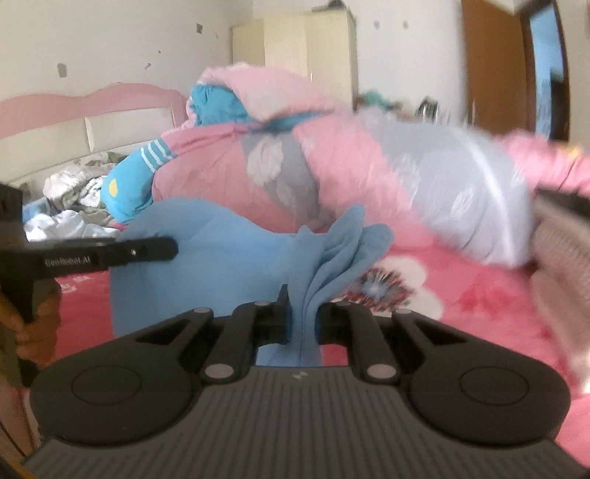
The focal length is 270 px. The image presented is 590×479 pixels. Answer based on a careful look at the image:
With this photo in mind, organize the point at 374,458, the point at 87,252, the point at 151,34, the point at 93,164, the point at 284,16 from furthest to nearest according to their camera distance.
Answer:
the point at 284,16 → the point at 151,34 → the point at 93,164 → the point at 87,252 → the point at 374,458

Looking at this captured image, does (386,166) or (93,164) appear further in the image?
(93,164)

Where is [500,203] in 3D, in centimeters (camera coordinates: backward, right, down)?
(-38.0, 34.5, -4.0)

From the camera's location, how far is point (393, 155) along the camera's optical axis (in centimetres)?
47.2

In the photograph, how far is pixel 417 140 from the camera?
1.525 feet

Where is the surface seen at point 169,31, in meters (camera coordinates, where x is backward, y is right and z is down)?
(-1.392, -0.901, -1.357)

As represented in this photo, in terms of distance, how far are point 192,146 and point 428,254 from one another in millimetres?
604

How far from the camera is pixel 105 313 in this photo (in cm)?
37.0

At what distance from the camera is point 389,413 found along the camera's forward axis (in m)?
0.041

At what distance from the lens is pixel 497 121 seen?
167.3 centimetres

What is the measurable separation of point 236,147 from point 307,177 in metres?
0.195

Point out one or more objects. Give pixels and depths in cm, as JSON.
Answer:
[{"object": "heaped pink quilt", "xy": [229, 166], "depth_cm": 59.4}, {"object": "bed", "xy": [461, 313], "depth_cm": 35.9}]

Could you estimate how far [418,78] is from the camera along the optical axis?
2012 millimetres

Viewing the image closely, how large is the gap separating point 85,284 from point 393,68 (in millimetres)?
2571

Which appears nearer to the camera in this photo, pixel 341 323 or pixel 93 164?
pixel 341 323

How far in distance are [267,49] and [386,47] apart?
1.062 metres

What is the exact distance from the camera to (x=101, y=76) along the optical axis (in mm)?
1032

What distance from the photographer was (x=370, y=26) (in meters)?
1.973
